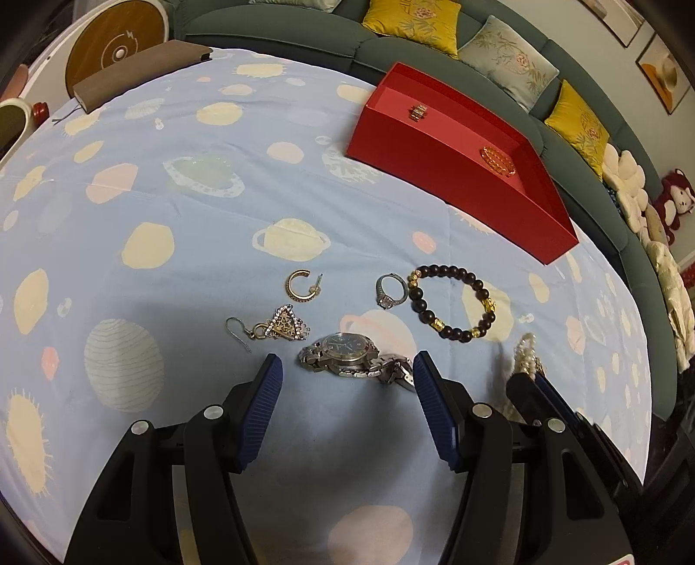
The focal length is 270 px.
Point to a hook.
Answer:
(278, 328)

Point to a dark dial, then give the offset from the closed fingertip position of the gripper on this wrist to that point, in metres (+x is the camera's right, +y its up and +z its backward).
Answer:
(348, 348), offset (0.000, 0.008, 0.004)

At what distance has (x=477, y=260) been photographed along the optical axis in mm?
194

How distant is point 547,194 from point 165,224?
377 millimetres

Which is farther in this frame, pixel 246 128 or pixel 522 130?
pixel 522 130

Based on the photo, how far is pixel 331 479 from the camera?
4.05 inches

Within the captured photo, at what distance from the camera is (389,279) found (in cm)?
16.0

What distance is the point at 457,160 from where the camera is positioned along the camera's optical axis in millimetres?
172

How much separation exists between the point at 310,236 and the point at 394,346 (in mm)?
79

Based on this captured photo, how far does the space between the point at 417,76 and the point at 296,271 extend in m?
0.35

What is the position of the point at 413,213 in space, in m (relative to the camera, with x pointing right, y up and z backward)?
(0.049, 0.059, -0.192)

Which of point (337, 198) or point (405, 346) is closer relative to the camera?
point (405, 346)

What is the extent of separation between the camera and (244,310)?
0.12m

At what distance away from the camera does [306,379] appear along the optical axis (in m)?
0.12

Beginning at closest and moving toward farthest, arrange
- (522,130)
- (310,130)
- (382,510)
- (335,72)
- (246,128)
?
(382,510)
(246,128)
(310,130)
(335,72)
(522,130)

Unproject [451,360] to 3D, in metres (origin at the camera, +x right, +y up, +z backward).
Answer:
(0.062, -0.041, -0.150)

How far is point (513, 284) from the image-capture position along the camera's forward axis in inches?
7.81

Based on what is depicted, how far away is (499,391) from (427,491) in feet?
0.27

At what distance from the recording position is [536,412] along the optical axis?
0.355 ft
